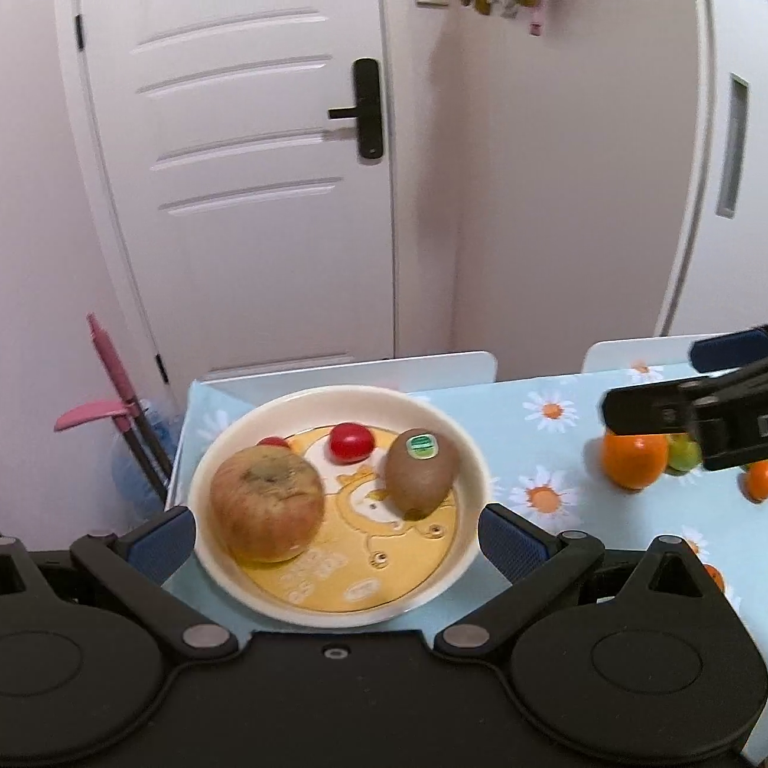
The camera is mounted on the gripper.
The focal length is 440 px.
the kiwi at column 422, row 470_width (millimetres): 50
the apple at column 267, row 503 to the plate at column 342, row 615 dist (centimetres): 7.5
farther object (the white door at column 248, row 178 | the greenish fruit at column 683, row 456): white door
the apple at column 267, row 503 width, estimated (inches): 2.7
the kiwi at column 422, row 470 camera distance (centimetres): 28.0
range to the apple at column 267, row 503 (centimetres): 23.6
